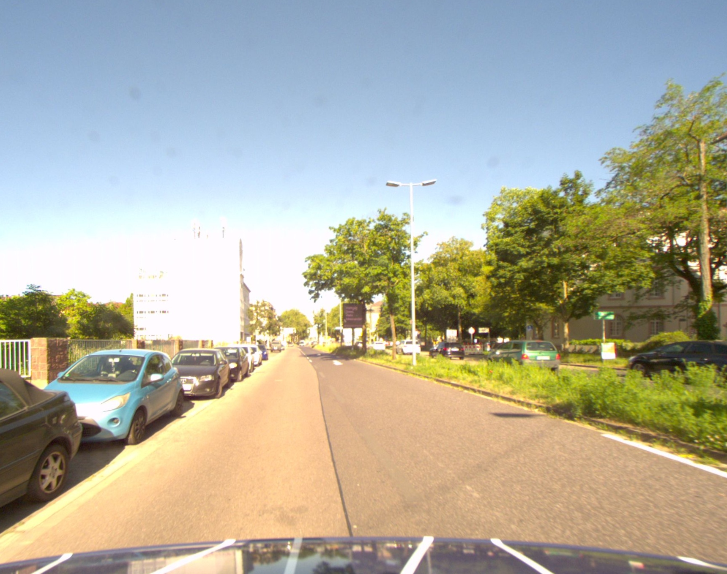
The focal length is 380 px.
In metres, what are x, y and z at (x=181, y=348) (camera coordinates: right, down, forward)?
(-11.45, 3.71, 22.28)

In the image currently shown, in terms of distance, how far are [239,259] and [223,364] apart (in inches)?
2644

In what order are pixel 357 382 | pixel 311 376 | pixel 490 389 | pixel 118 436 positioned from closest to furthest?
pixel 118 436 → pixel 490 389 → pixel 357 382 → pixel 311 376

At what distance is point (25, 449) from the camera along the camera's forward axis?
9.56 feet

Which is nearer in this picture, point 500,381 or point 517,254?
point 500,381

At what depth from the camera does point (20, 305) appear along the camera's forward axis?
26.0m

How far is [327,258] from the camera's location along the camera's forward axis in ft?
111

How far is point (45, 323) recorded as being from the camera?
27.7 m

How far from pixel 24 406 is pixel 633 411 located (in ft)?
26.1

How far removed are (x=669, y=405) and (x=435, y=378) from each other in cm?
697

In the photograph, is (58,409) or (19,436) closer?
(19,436)

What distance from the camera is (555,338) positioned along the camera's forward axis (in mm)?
44633

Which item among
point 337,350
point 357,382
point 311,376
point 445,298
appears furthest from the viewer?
point 445,298

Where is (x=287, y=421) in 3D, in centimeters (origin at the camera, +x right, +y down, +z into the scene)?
(-163, 282, 766)

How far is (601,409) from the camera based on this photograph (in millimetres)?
6524

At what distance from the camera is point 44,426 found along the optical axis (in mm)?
3302

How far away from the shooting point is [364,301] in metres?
29.1

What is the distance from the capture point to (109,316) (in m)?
30.8

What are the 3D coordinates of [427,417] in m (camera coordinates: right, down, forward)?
(1.28, 2.73, 8.03)

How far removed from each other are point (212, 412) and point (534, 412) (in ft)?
23.6

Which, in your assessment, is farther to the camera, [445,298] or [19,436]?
[445,298]

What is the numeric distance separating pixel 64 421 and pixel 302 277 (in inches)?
1131

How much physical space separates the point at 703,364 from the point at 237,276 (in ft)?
230
